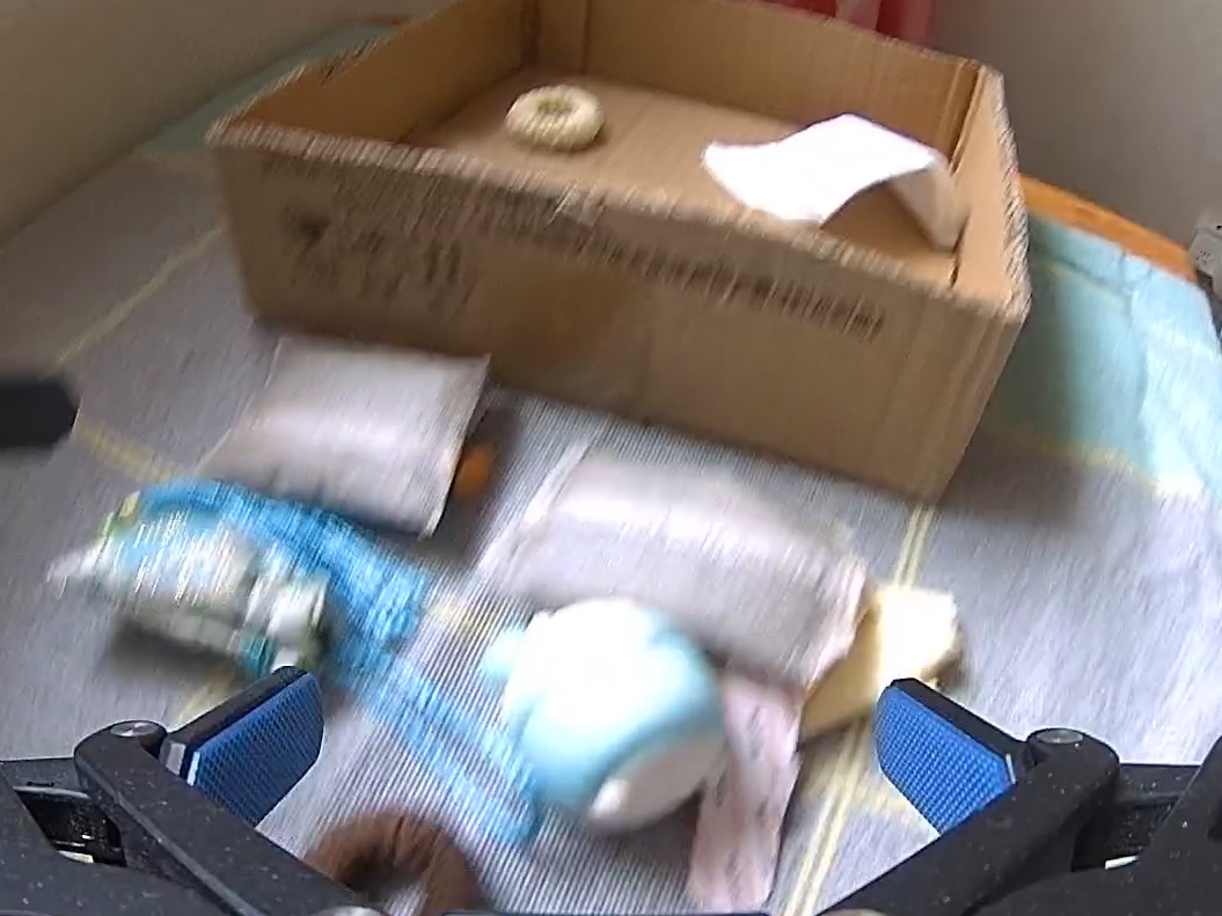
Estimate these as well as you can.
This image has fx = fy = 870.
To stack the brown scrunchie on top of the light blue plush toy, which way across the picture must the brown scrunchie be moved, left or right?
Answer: right
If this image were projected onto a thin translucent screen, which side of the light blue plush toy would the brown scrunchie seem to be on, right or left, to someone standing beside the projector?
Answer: left
